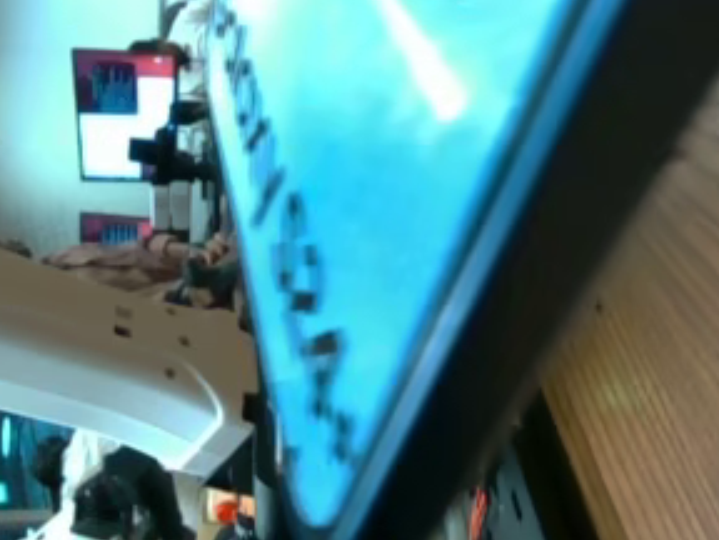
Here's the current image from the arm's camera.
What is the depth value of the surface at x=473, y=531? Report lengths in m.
About 0.442 m
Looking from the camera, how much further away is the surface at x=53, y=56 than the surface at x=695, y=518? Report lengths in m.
About 3.209 m
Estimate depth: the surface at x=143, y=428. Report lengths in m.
About 0.333 m
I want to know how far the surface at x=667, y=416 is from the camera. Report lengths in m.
About 0.323 m
